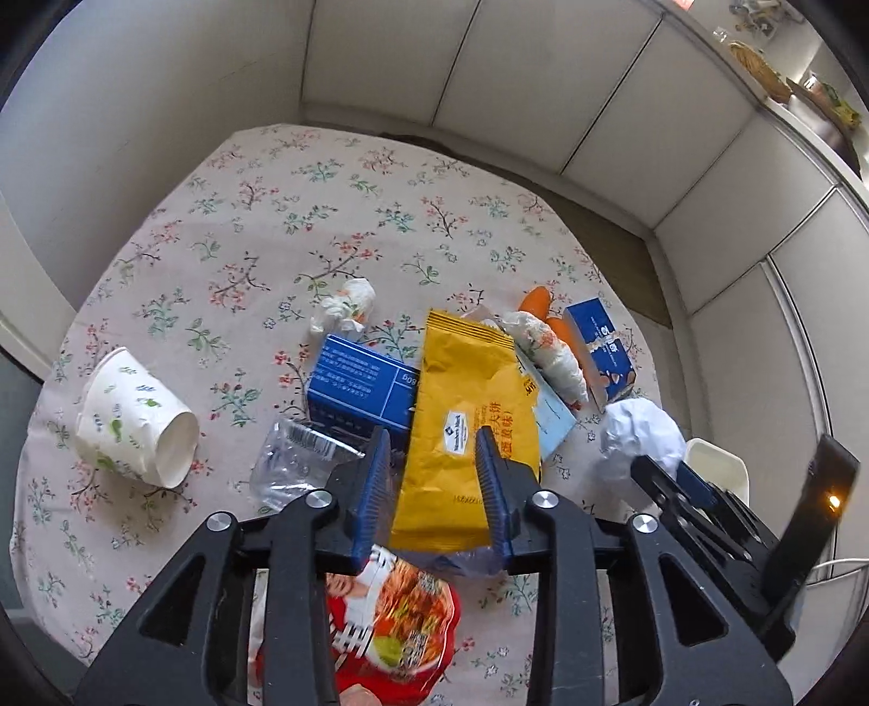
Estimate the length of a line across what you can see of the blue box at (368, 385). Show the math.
Real size ≈ 5.0 cm
Edges: (350, 437), (380, 355)
Size in the image = √((380 - 350)² + (437 - 355)²) = 87 px
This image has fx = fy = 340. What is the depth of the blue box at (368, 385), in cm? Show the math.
Depth = focal length × real size / size in the image = 340 × 5.0 / 87 = 19.5 cm
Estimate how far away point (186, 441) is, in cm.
17.0
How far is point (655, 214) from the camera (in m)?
0.863
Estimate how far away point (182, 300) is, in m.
0.217
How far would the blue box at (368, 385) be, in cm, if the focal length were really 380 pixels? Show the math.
Depth = focal length × real size / size in the image = 380 × 5.0 / 87 = 21.8 cm
